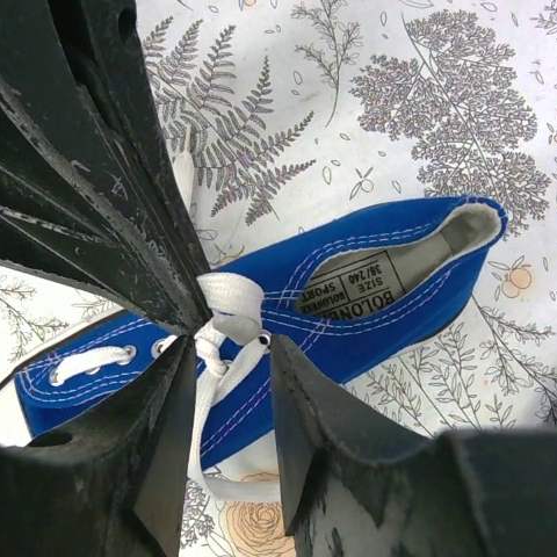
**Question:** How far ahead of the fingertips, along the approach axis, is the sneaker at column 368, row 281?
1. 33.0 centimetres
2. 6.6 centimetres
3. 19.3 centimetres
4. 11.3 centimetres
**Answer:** 2

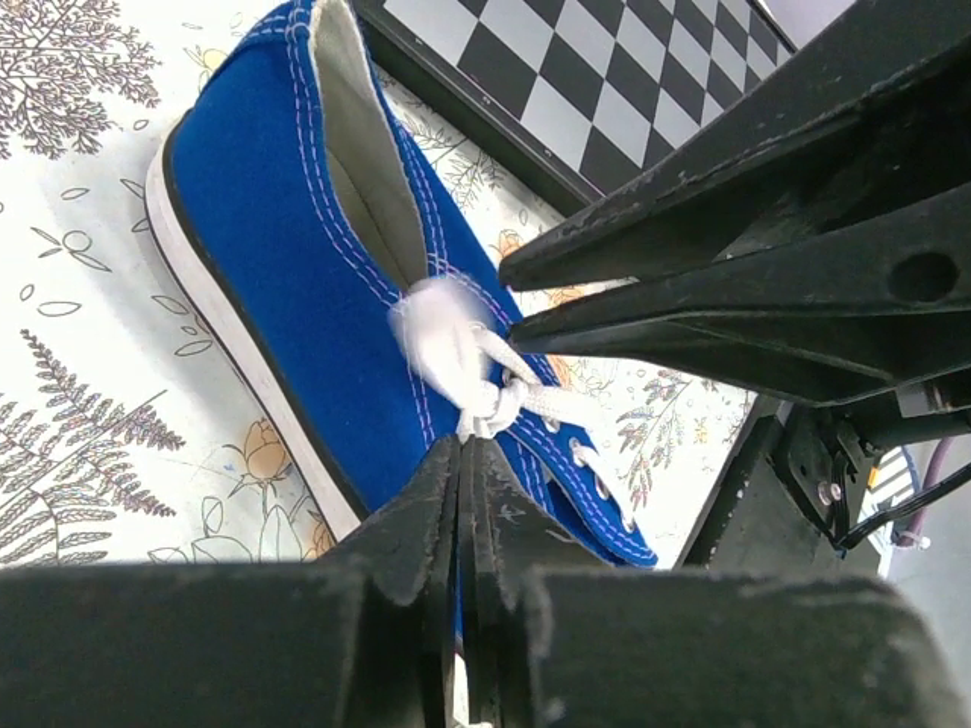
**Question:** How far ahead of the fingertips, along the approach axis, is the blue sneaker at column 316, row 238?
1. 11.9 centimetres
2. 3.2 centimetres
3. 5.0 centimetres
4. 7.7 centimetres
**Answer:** 3

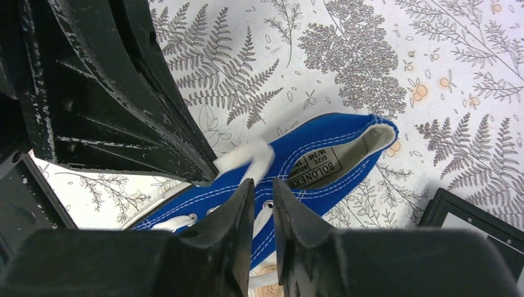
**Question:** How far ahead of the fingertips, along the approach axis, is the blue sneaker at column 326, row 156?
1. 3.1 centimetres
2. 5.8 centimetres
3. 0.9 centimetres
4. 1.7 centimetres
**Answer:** 2

